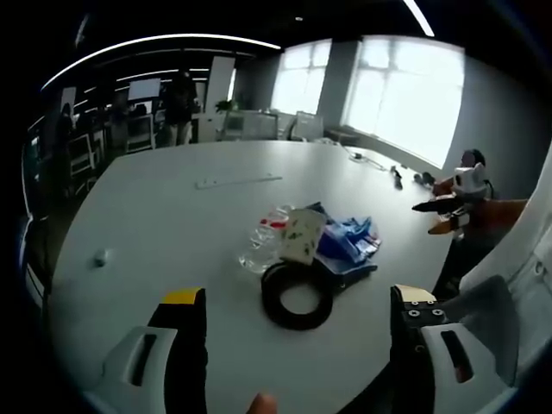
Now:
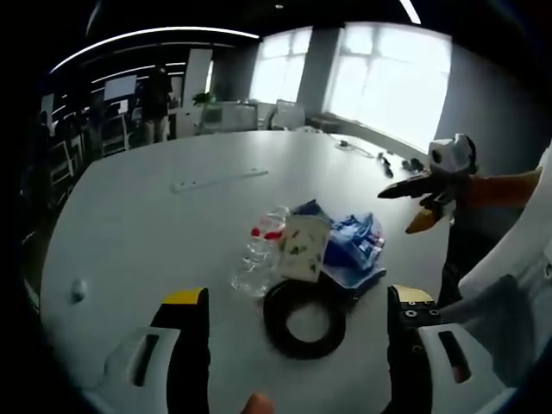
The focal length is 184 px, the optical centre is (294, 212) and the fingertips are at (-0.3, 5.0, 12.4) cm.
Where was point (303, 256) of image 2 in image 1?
[299, 240]
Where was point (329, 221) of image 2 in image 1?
[330, 219]
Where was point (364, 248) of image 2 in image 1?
[359, 246]
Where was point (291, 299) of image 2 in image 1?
[286, 278]
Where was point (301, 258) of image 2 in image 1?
[297, 242]
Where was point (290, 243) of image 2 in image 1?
[289, 230]
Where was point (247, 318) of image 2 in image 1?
[246, 291]
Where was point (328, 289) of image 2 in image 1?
[320, 274]
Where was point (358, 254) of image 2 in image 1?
[351, 248]
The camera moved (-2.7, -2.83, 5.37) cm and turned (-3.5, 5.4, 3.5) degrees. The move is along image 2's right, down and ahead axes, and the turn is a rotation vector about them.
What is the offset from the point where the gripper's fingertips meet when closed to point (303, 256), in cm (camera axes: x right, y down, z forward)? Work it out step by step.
Same point in image 1: (299, 240)
Lens distortion: small
Without the rotation = (299, 240) rotated by (3.5, -5.4, -3.5) degrees = (283, 229)
Disparity in y = 229 − 256 = -27 px
Pixels from centre = 229 − 212 = 17 px
Depth = (focal length × move down − pixels from centre × move ahead) / disparity = (184 × (-2.83) − 17 × 5.37) / (-27) = (-520.72 − 91.29) / (-27) = -612.01 / (-27) = 22.7 cm
Right of the camera = (x − centre x) × depth / focal length = (303 − 294) × 22.7 / 184 = 1.1 cm
Down from the camera = (y − centre y) × depth / focal length = (256 − 212) × 22.7 / 184 = 5.4 cm
Offset = (right, down, depth) − fingertips = (1.1, 5.4, 22.7) − (-0.3, 5.0, 12.4) = (1.4, 0.4, 10.3) cm
Between the fingers? no
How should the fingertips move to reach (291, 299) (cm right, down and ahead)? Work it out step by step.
Same point in image 1: (286, 278)
Lens distortion: too large to triangulate
Depth ≈ 22.5 cm
Right of the camera ≈ -0.4 cm
Down from the camera ≈ 11.6 cm
Offset = (right, down, depth) − fingertips = (-0.4, 11.6, 22.5) − (-0.3, 5.0, 12.4) = (-0.1, 6.6, 10.1) cm
Between the fingers? no
